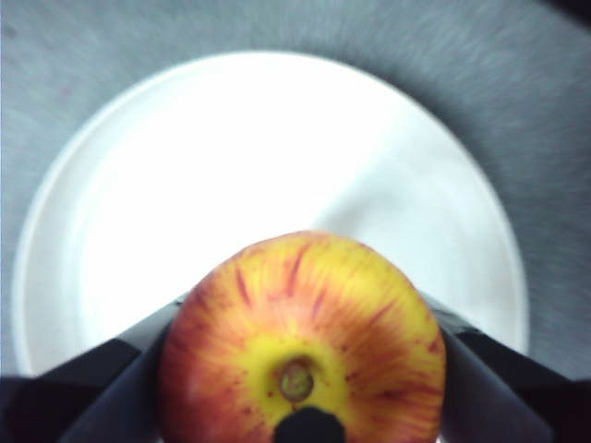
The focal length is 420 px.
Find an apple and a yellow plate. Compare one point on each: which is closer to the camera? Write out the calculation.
Apple: pixel (302, 337), depth: about 8.2 cm
Yellow plate: pixel (186, 185), depth: about 18.9 cm
Comparison: 8.2 < 18.9
Closer to the camera: apple
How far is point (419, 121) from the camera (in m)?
0.15
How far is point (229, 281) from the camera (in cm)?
8.9
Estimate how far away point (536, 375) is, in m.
0.08
